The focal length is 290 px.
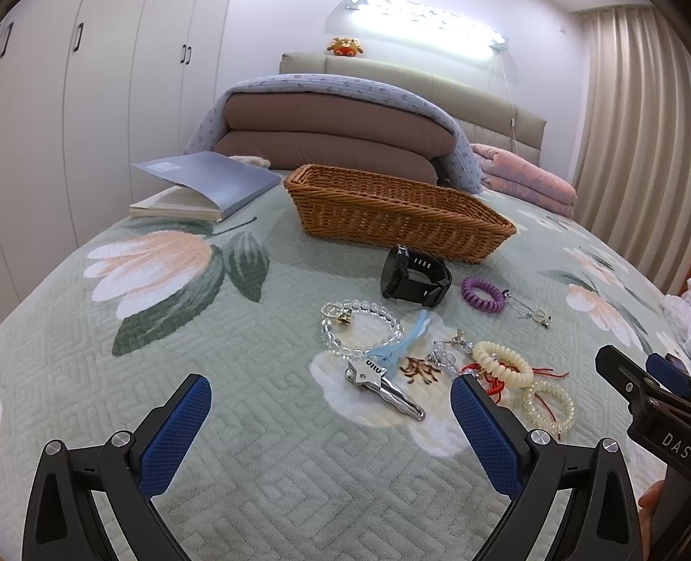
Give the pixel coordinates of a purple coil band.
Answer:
(481, 294)

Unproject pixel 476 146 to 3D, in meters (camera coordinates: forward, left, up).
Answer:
(1.398, -0.754, 0.774)

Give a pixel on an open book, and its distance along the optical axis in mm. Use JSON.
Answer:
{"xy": [204, 189], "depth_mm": 350}

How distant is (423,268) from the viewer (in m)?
0.29

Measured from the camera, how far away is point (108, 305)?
17.8cm

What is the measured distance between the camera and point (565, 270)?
0.42m

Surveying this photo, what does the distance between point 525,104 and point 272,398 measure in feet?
8.03

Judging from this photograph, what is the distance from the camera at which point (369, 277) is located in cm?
27.9

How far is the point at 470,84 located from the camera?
5.070 feet

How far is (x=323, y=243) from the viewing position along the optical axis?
0.33 m

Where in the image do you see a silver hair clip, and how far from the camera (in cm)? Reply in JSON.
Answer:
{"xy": [385, 388], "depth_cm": 15.9}

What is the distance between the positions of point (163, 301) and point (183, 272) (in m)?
0.04

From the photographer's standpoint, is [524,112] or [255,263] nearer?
[255,263]

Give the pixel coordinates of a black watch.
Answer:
[413, 277]

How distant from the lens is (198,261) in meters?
0.26

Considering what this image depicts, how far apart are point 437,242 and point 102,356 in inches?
13.66

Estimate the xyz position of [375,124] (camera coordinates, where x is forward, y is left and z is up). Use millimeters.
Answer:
(667, -81, 408)

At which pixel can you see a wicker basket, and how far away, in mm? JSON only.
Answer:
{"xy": [399, 210], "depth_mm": 287}

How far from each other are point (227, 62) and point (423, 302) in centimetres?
220.0

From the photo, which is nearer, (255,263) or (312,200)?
(255,263)

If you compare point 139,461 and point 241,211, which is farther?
point 241,211

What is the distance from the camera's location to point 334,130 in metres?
0.67

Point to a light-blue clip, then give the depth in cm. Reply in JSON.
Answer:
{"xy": [409, 341], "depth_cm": 19.0}
